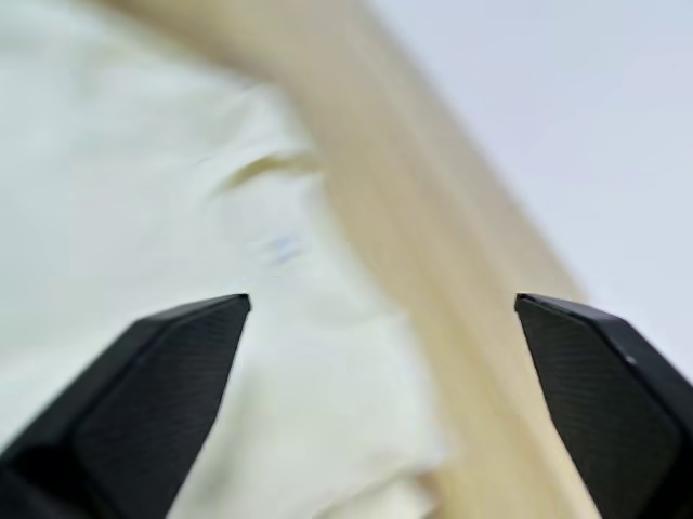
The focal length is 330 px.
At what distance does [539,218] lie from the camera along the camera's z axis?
0.522m

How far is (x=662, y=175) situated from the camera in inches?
16.69

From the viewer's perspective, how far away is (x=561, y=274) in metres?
0.504

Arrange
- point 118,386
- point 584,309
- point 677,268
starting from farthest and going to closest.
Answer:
point 677,268 > point 584,309 > point 118,386

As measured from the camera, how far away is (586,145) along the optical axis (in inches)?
18.85

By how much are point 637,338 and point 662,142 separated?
533 millimetres

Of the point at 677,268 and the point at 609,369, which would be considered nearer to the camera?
the point at 609,369

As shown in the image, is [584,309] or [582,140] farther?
[582,140]

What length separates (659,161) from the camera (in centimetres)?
42.5

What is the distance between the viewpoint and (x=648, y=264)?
43.7cm

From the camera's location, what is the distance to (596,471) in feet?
0.217

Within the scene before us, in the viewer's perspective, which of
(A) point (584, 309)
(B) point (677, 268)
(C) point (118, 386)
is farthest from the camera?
(B) point (677, 268)

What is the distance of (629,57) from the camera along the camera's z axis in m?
0.435

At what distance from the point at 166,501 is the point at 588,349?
8.8cm

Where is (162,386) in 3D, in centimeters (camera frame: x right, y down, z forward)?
(-3.7, 2.1, 6.3)

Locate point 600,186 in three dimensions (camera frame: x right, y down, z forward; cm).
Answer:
(35.1, -13.1, 46.9)

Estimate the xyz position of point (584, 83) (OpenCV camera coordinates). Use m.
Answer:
(0.332, -0.282, 0.473)

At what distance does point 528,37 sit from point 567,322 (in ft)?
2.072

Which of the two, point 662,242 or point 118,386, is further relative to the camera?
point 662,242

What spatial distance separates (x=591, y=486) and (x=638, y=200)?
52.3 centimetres

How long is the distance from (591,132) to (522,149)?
93mm

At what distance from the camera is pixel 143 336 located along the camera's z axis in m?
0.062

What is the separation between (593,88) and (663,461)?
23.25 inches
